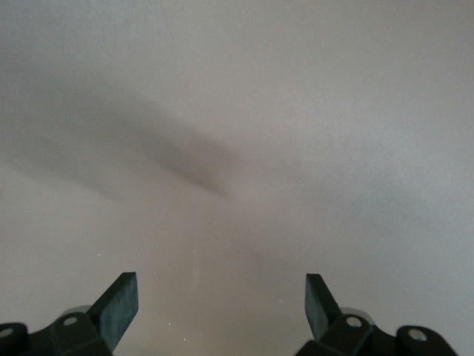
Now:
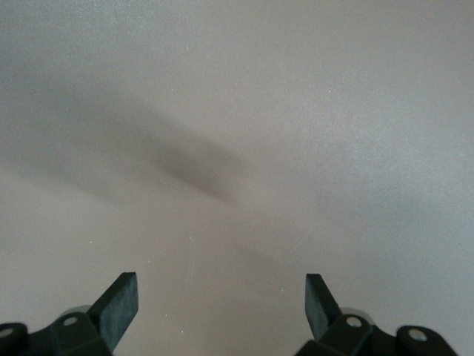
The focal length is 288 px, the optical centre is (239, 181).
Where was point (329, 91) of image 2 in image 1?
[327, 117]
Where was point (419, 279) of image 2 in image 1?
[409, 290]
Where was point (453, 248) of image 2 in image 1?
[441, 262]
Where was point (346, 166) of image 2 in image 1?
[342, 186]
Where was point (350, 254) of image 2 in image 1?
[345, 267]
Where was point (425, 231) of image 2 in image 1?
[415, 246]
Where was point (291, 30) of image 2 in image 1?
[292, 61]
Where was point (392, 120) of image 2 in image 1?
[385, 144]
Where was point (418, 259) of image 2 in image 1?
[408, 272]
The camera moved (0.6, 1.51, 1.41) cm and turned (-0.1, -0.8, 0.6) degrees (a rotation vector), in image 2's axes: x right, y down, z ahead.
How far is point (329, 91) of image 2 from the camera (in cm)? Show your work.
Same point in image 1: (327, 117)
Lens distortion: small
With the camera's turn undone = (327, 117) rotated by (0.1, 0.8, -0.6) degrees = (331, 115)
Disparity in y = 115 - 91 = 24 px
Pixels from centre = 115 - 181 = -66 px
Depth = (focal length · move down - pixels from centre · move ahead) / disparity = (288 · 1.51 - (-66) · 1.41) / 24 = (434.88 - (-93.06)) / 24 = 527.94 / 24 = 22.0 cm
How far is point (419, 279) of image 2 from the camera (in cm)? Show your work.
Same point in image 1: (409, 290)
Lens distortion: small
With the camera's turn undone = (409, 290) rotated by (0.1, 0.8, -0.6) degrees = (415, 289)
Disparity in y = 289 - 279 = 10 px
Pixels from centre = 289 - 181 = 108 px
Depth = (focal length · move down - pixels from centre · move ahead) / disparity = (288 · 1.51 - 108 · 1.41) / 10 = (434.88 - 152.28) / 10 = 282.6 / 10 = 28.3 cm
